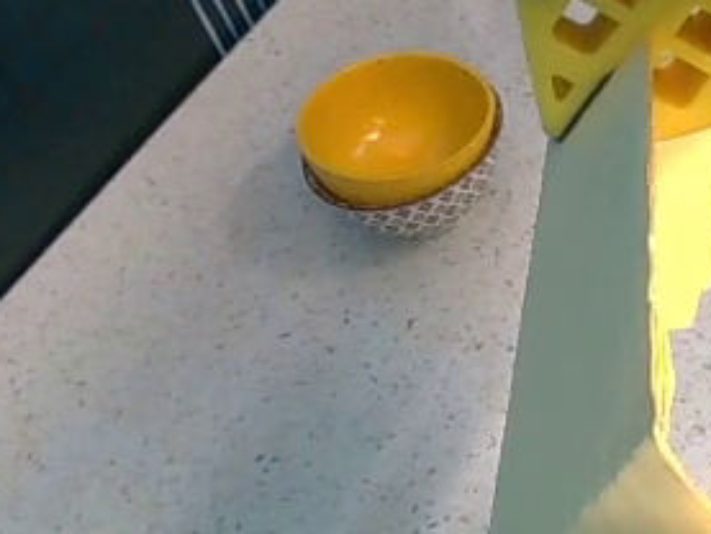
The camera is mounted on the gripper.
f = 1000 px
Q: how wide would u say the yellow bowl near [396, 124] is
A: 11.1 cm
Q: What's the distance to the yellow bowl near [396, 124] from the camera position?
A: 60.0 cm
